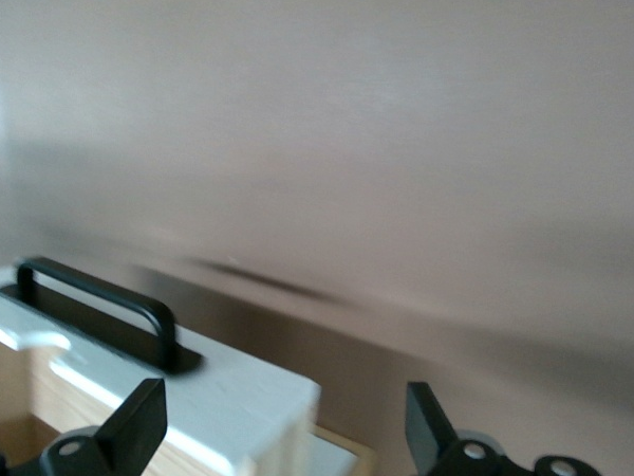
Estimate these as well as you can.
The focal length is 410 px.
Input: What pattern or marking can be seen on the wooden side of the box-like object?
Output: Wood grain
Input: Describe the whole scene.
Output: A wooden object with a white top and a black handle sits at the lower left. Behind it is a smooth, greyish-beige surface with soft shadows across it. Two dark gripper fingers with round metal fasteners reach in from the bottom of the view.
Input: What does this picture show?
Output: It shows a pale wooden box-like object with a black handle on its white top, next to a plain greyish surface, with two black gripper fingers at the bottom edge.
Input: Say the depth of point (473, 84). [cm]
Output: 27.0
Input: how much further is point (136, 203) than the point @ (224, 391) from the cam
[cm]
Output: 22.5
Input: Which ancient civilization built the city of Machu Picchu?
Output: The Inca
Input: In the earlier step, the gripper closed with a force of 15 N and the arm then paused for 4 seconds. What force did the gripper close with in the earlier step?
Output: 15 N
